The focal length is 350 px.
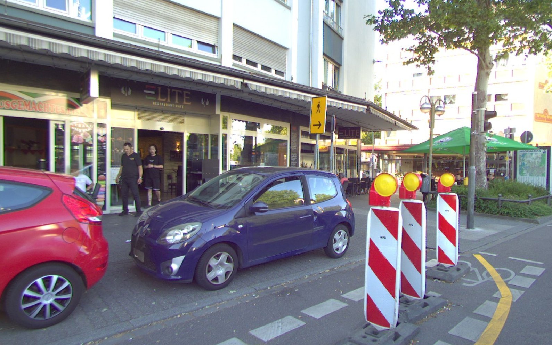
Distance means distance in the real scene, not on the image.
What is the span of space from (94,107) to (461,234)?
30.3 ft

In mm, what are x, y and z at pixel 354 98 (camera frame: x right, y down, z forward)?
(2668, -2396, 11563)

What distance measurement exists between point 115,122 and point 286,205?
6.61 meters

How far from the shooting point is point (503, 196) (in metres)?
10.4

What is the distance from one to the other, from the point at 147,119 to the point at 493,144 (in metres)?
12.8

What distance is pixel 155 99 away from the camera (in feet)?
31.4

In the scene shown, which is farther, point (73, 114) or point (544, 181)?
point (544, 181)

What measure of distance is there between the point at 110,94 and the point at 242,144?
10.2m

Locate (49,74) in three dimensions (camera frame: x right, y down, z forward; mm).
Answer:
(-5150, -2153, 8075)

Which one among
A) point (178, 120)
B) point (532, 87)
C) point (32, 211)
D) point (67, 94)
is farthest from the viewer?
point (532, 87)

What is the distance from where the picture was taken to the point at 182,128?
10.9 meters

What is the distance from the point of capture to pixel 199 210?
4404 mm

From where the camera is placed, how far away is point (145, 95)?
9.43 meters

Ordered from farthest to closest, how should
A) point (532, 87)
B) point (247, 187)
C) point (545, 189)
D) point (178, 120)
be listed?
1. point (532, 87)
2. point (545, 189)
3. point (178, 120)
4. point (247, 187)

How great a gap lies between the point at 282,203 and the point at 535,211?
886cm

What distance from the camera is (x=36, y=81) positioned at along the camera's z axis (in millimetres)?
7928

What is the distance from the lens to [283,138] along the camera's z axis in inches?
526

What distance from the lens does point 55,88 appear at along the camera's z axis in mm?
8140

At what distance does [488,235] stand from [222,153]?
761 cm

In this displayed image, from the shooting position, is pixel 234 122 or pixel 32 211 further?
pixel 234 122

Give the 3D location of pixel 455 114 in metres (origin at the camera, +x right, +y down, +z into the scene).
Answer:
(16.49, -5.12, 30.98)

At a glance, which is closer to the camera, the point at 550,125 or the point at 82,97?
the point at 82,97

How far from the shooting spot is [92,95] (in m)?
7.37
